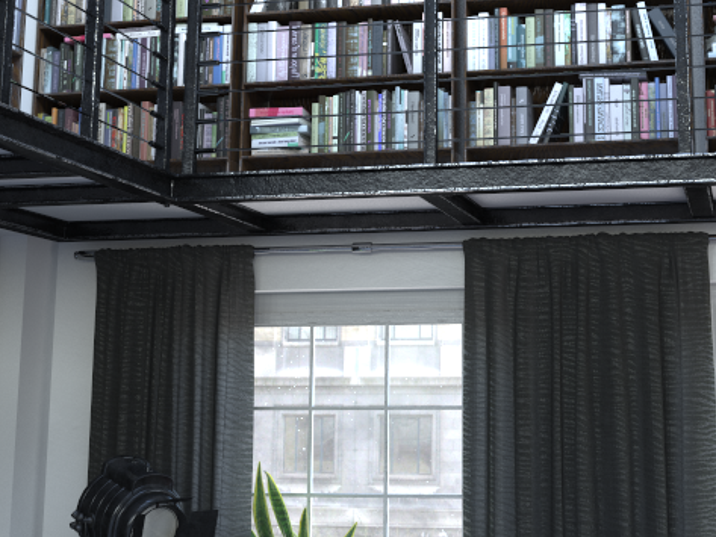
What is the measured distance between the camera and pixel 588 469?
4.96m

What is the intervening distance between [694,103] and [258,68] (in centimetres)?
172

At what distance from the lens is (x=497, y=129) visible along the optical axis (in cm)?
504

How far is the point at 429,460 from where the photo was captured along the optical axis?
17.7 feet

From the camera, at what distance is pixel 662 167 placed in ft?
13.7

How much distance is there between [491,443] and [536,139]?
3.78ft

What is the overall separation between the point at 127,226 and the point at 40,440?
0.93 meters

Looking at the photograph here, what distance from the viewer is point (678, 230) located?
5.06 meters

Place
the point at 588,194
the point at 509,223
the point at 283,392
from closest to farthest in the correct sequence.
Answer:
the point at 588,194
the point at 509,223
the point at 283,392

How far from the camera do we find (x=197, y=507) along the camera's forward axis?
5391mm

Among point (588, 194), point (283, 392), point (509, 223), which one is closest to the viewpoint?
point (588, 194)

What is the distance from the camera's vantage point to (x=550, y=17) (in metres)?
5.03

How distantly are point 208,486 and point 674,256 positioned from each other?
78.8 inches

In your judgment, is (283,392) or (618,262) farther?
(283,392)

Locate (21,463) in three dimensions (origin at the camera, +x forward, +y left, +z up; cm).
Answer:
(552, 132, -76)

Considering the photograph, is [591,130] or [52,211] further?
[52,211]

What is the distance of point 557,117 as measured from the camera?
16.4 ft

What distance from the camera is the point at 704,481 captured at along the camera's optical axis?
15.9 ft

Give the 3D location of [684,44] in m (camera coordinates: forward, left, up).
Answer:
(4.20, -1.05, 0.72)

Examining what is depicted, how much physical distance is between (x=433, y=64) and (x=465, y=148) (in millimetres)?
665

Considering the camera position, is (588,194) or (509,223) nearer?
(588,194)

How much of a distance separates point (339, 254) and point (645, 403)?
1359mm

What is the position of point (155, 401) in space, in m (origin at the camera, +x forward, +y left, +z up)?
(5.50, 0.80, -0.52)
